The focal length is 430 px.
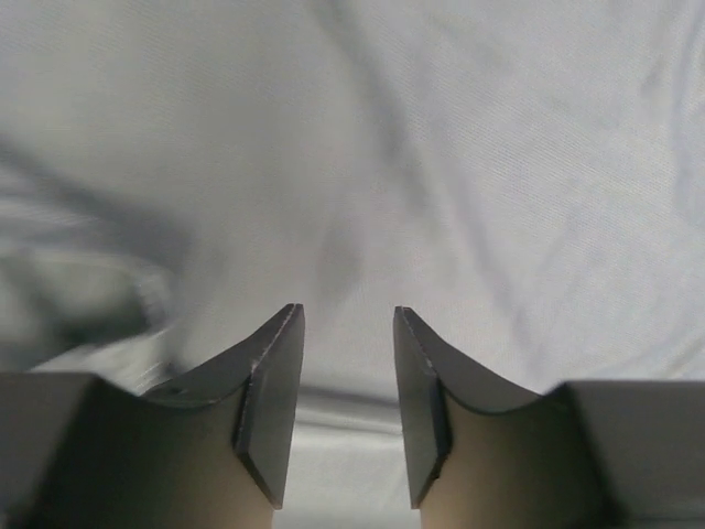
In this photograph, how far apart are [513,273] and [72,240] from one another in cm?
17.7

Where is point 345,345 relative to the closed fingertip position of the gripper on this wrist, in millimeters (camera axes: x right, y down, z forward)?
(-1, 18, 40)

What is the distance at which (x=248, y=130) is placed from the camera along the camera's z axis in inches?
6.01

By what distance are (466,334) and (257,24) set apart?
0.152 metres

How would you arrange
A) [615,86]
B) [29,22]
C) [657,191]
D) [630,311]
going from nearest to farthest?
[29,22], [615,86], [657,191], [630,311]

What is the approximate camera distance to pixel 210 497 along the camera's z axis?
0.212 ft

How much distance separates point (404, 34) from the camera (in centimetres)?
15.3

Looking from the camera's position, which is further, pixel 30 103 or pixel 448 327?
pixel 448 327

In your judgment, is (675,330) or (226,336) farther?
(675,330)

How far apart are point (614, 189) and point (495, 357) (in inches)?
3.70

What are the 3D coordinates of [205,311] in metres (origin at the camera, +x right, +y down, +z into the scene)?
(-0.059, 0.019, 0.171)

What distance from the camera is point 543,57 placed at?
0.166 metres

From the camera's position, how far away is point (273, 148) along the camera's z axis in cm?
15.6

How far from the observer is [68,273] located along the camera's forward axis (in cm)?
15.2

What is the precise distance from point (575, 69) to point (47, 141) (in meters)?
0.195

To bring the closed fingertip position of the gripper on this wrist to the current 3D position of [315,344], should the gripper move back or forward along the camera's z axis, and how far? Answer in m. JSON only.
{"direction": "forward", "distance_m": 0.037}

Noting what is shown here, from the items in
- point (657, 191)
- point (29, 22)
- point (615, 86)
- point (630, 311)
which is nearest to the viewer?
point (29, 22)

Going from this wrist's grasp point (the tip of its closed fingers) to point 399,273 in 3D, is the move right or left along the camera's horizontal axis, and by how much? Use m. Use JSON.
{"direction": "right", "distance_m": 0.022}

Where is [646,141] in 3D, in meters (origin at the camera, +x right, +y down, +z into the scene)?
(0.128, -0.054, 0.187)

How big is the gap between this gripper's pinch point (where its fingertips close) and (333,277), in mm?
32

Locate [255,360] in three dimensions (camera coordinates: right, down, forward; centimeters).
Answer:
(-2.2, 2.1, 9.4)

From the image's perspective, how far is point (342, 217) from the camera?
170 millimetres

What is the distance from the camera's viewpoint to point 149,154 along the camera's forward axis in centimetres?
14.9

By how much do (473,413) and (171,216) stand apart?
137 millimetres

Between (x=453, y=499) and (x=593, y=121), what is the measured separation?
0.553 ft

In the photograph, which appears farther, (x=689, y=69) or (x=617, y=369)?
(x=617, y=369)

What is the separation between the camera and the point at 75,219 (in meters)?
0.150
